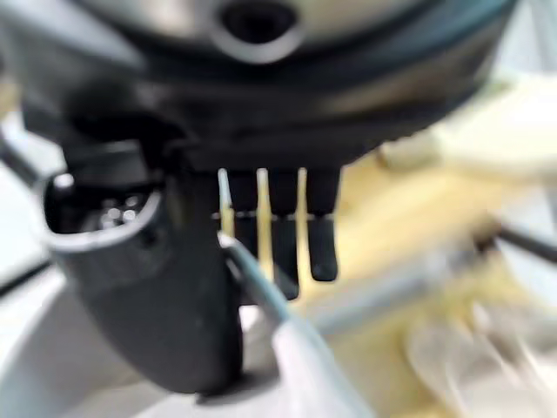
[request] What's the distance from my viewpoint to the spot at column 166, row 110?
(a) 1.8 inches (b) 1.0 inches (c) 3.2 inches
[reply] a
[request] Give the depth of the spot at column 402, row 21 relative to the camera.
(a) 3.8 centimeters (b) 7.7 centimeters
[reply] a
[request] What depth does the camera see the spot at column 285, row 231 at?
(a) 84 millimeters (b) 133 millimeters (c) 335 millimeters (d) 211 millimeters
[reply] b
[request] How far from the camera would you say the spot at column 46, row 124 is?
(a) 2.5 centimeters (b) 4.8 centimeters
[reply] b
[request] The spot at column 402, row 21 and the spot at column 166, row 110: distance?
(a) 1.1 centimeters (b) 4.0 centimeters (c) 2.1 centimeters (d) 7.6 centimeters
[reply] b
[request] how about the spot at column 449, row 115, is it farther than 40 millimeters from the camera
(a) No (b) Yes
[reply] b
